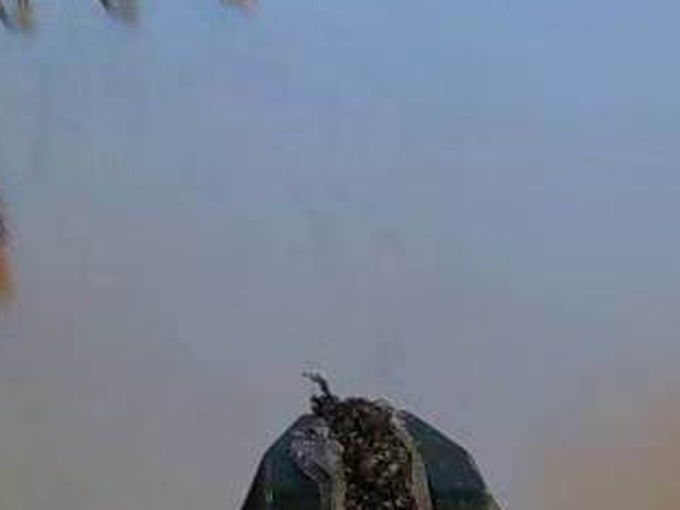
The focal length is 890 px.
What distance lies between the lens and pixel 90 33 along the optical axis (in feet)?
0.97

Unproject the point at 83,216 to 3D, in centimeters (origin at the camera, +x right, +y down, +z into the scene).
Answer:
(-9.2, -1.4, 31.6)

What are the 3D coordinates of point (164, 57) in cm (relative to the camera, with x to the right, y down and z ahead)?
(-5.7, -6.3, 29.1)

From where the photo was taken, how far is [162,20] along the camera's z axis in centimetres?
28.7

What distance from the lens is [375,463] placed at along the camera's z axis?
0.09m

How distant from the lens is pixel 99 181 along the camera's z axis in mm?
310

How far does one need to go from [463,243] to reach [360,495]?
20.9 cm

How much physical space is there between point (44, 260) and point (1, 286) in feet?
0.08

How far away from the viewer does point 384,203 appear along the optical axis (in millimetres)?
289

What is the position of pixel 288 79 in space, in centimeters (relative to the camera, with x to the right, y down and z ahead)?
(-1.6, -5.4, 28.3)

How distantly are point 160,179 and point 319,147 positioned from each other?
5.8cm

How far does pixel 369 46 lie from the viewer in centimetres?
27.7

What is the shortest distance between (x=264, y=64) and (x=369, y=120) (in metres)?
0.04

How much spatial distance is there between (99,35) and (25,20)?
0.03 meters

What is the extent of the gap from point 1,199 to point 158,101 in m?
0.08

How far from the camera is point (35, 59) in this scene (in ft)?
0.99

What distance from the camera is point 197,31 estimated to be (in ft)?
0.94

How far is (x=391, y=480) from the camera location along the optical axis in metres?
0.09
